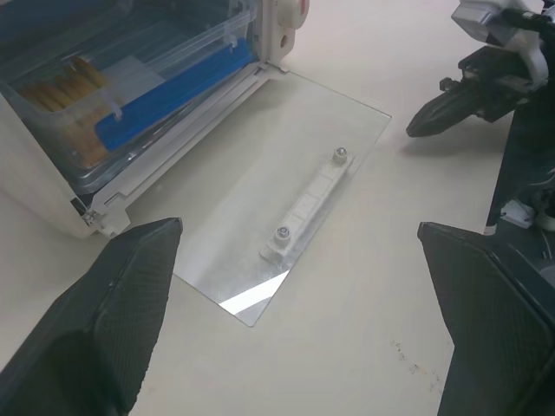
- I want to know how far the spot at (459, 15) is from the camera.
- 29 centimetres.
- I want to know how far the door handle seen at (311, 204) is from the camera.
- 30 centimetres.
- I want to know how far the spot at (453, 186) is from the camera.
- 31 centimetres.
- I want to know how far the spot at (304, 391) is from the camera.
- 22 centimetres.
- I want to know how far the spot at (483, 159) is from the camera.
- 32 centimetres.
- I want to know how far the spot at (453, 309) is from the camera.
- 8 centimetres.
